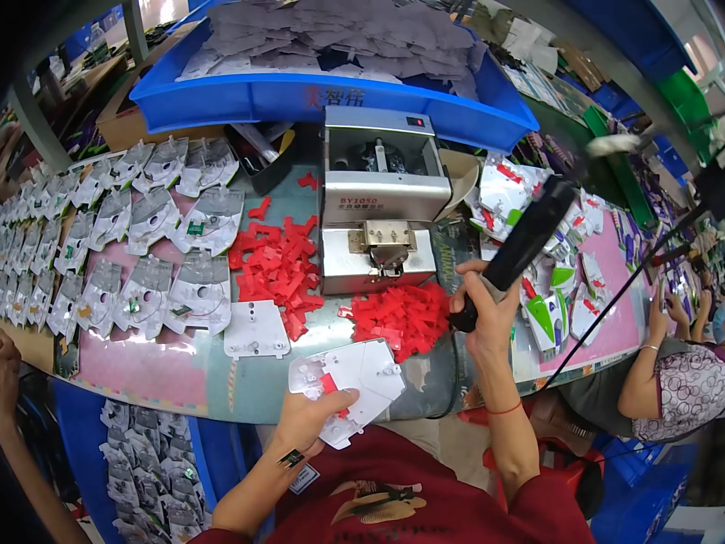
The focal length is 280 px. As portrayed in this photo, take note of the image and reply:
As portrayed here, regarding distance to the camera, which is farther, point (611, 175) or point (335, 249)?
point (611, 175)

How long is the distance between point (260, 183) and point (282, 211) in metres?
0.052

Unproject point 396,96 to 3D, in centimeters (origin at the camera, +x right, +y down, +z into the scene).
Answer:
(3.4, -20.5, 27.8)

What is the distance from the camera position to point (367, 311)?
1.077ft

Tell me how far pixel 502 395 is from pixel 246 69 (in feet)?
1.767

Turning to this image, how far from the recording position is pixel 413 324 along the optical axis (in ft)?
1.069

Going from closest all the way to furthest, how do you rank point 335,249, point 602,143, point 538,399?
point 602,143
point 335,249
point 538,399

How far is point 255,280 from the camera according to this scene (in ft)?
1.049

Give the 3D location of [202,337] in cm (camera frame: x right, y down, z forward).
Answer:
(-20.3, 8.0, 30.3)

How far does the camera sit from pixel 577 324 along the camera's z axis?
0.388m

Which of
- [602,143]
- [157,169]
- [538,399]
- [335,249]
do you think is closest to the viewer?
[602,143]

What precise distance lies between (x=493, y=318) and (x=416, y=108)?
25.9 cm

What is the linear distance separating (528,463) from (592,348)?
0.934 feet

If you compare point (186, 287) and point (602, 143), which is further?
point (186, 287)

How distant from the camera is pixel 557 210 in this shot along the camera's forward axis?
0.203 metres

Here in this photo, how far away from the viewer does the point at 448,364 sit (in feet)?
1.125

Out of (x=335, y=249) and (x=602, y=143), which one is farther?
(x=335, y=249)

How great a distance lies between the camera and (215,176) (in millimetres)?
365

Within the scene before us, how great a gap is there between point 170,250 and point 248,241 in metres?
0.119

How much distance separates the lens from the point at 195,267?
1.049 ft

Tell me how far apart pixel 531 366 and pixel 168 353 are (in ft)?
1.714

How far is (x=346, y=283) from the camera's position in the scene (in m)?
0.345

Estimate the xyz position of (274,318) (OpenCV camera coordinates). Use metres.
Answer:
(-0.104, 0.054, 0.311)
